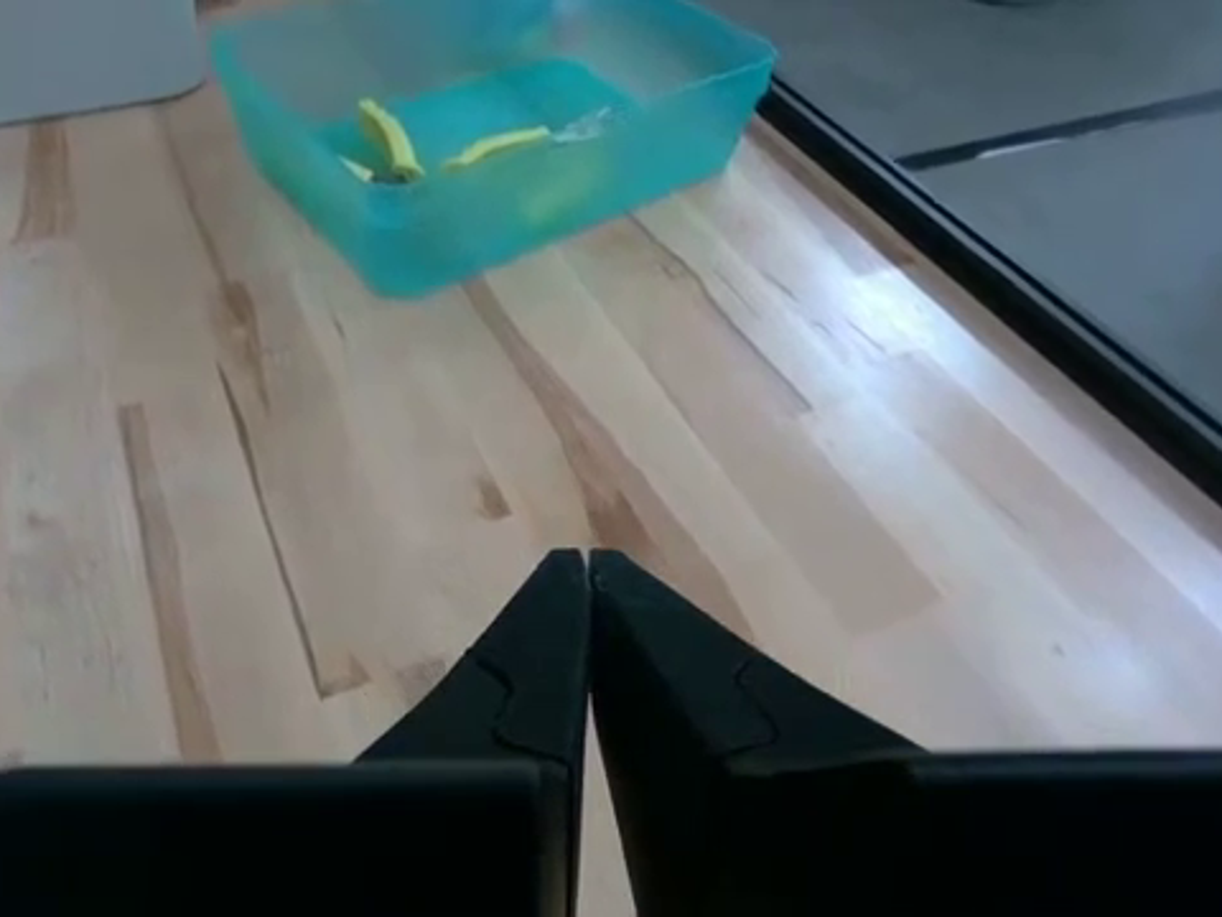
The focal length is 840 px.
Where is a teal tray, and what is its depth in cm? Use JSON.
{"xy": [474, 217], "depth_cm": 38.7}
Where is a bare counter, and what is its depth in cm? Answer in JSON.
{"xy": [95, 561], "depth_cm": 29.4}
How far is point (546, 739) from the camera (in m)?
0.062
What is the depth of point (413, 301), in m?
0.394
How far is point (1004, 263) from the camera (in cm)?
41.8
